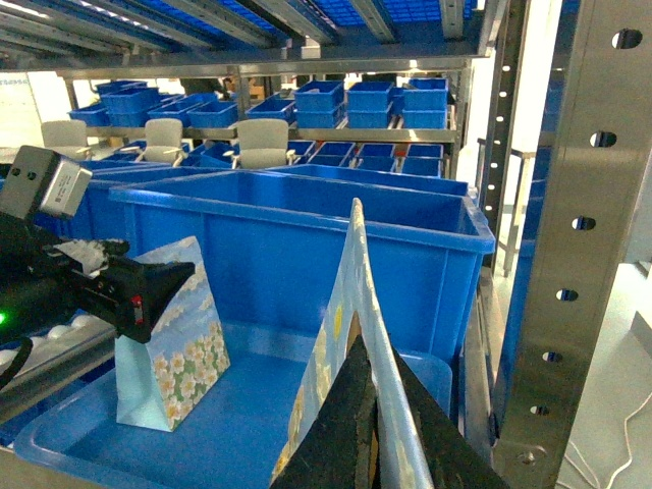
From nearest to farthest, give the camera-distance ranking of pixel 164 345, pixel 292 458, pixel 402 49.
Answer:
pixel 292 458 → pixel 164 345 → pixel 402 49

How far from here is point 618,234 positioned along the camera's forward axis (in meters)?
0.238

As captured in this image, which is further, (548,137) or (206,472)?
(206,472)

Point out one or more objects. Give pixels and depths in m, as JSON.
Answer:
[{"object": "perforated steel post", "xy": [581, 254], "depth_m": 0.248}]

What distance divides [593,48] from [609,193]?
78mm

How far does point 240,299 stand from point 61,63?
114.9 centimetres

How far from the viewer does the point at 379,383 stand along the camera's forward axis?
79mm

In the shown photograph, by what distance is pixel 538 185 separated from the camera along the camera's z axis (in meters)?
0.252

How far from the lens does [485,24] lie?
72.9 cm

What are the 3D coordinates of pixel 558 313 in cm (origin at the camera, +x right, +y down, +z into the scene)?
(14.7, 4.0, 26.8)

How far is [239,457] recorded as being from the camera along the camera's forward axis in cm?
34.3

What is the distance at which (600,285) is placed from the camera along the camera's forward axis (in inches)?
9.94

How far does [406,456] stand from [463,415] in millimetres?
351

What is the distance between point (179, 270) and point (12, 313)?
112mm

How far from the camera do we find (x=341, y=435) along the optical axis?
0.067m

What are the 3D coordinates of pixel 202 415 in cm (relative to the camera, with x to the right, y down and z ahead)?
(-12.6, 15.5, 38.8)

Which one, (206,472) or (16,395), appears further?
(16,395)

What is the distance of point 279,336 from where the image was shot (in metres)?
0.500
